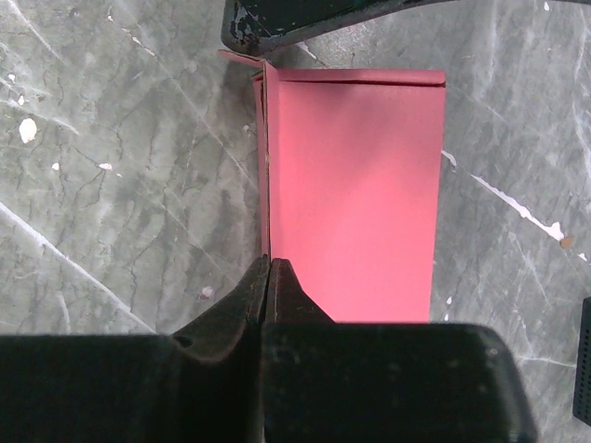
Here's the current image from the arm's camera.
- nearer of pixel <558, 305> and pixel <489, 234>: pixel <489, 234>
- nearer of pixel <520, 205> and pixel <311, 22>: pixel <311, 22>
- nearer of pixel <248, 29> and pixel <218, 323>: pixel <218, 323>
- pixel <218, 323> to pixel <188, 120> dist: 4.1 inches
- camera range to pixel <188, 120>: 6.5 inches
- line length pixel <520, 205> to pixel <558, 305>: 3.5 inches
- true distance pixel <489, 234> to pixel <248, 29>: 7.4 inches
